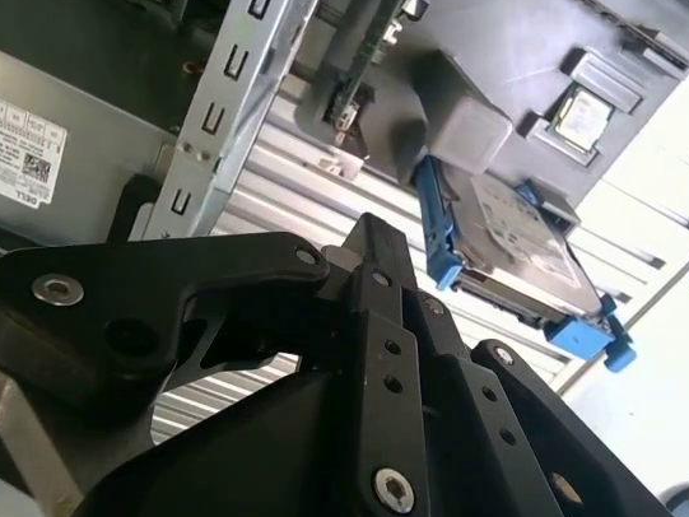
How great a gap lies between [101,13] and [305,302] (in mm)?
246

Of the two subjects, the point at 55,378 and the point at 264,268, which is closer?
the point at 55,378

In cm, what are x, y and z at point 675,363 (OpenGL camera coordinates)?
(97.8, -31.1, -144.6)

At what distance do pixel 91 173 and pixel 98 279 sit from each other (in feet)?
0.510

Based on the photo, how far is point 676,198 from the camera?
1.230ft

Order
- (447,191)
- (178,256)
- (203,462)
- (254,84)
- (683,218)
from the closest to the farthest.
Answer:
(203,462) < (178,256) < (254,84) < (447,191) < (683,218)

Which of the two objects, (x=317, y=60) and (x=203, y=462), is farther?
(x=317, y=60)

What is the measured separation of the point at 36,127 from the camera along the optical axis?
0.203m

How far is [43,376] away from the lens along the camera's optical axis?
0.067m

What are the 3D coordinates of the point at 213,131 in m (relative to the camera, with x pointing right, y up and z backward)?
(-0.048, 0.046, -0.185)

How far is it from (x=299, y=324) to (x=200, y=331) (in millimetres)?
23

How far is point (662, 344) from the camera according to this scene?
4.651ft

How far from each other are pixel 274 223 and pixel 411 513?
0.349 metres

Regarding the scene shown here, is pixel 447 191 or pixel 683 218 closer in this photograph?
pixel 447 191

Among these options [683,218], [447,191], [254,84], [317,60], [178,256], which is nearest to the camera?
[178,256]

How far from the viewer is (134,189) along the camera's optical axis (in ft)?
0.669

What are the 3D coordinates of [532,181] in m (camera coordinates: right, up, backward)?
(0.137, 0.056, -0.360)

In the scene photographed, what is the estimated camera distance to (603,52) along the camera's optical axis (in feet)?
1.030

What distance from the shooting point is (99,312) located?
0.072 m

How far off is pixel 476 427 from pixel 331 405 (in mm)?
24

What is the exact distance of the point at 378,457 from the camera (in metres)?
0.065

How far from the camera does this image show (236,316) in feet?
0.327

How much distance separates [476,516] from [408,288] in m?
0.061
